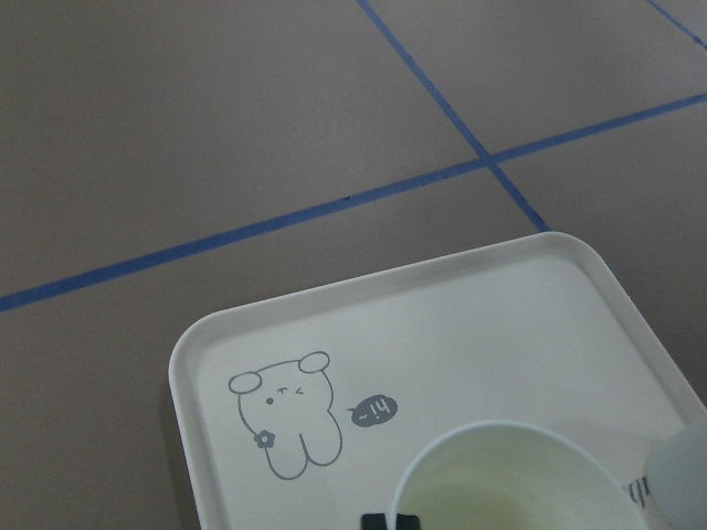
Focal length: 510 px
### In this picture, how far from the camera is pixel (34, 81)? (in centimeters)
38.5

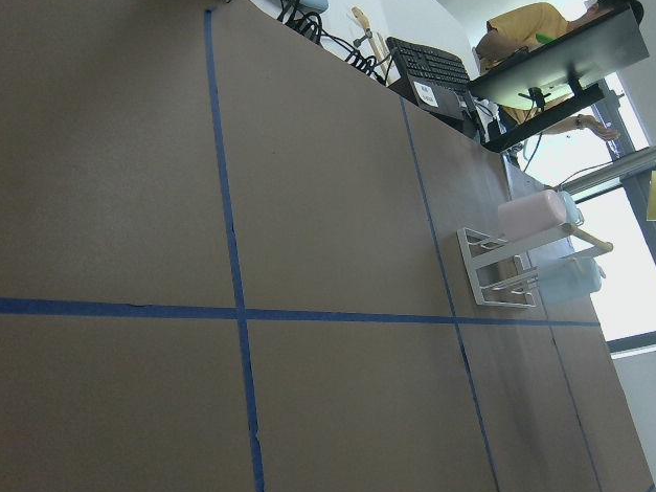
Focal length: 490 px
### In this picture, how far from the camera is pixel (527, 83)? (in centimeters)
110.6

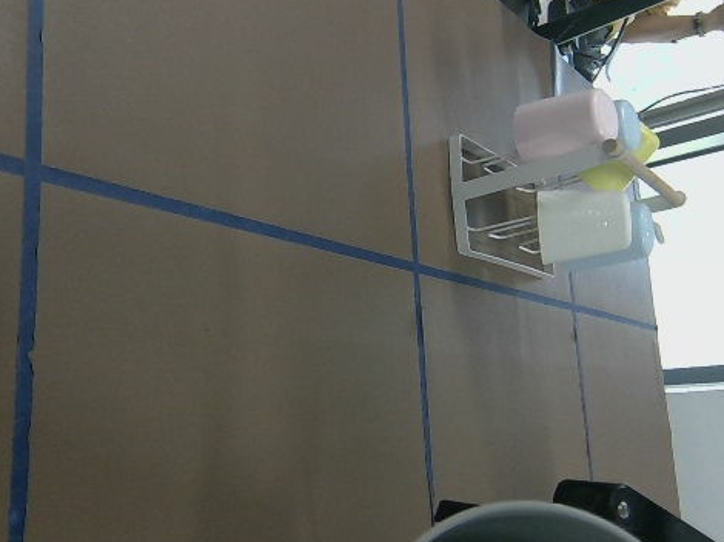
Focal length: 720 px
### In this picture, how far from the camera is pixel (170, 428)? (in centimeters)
43.3

